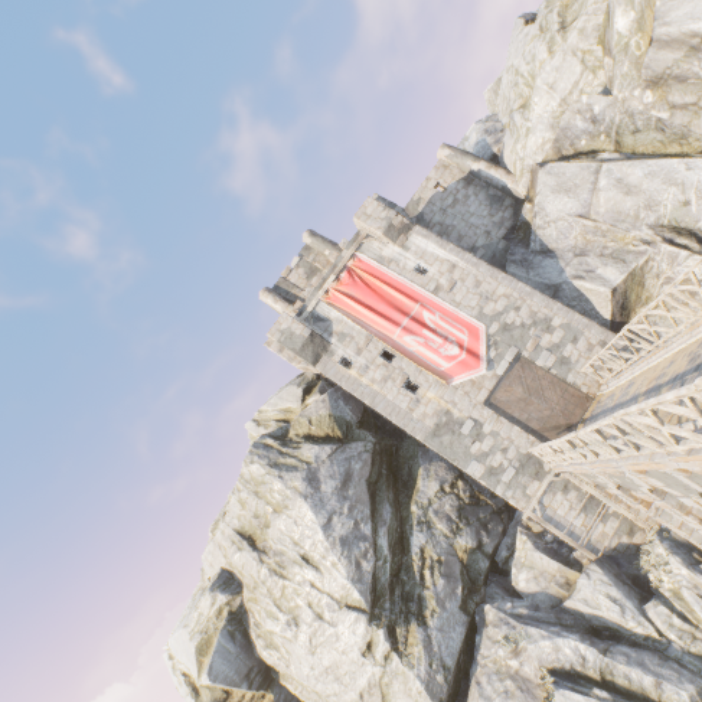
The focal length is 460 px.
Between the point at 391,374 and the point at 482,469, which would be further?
the point at 391,374

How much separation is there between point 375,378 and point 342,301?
4290 mm

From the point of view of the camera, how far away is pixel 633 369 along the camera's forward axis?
1522 cm

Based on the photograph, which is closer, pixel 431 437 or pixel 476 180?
pixel 431 437

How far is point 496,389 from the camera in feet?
68.5

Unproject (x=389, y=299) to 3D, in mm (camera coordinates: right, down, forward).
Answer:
(2047, -2571, 23005)

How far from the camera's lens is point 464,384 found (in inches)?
831

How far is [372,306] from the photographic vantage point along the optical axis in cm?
2303

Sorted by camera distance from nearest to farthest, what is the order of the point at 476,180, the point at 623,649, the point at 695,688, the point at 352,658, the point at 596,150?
the point at 695,688 → the point at 623,649 → the point at 352,658 → the point at 596,150 → the point at 476,180

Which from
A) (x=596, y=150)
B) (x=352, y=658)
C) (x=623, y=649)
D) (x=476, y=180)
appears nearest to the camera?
(x=623, y=649)

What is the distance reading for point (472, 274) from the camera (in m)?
22.4

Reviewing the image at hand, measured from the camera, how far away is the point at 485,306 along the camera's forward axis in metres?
21.8

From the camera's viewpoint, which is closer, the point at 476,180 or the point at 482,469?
the point at 482,469

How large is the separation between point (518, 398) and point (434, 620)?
33.2 ft

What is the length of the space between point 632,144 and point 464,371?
1339 cm

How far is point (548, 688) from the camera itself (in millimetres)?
15930

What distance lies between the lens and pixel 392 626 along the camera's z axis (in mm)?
18719

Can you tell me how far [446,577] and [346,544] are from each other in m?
4.55

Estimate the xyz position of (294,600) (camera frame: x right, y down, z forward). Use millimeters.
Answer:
(-2490, 11506, 21298)

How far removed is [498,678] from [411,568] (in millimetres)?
5165

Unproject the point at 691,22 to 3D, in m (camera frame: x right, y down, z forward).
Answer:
(13.15, -12.67, 16.91)

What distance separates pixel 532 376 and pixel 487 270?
566 cm

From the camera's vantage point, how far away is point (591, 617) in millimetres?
16531
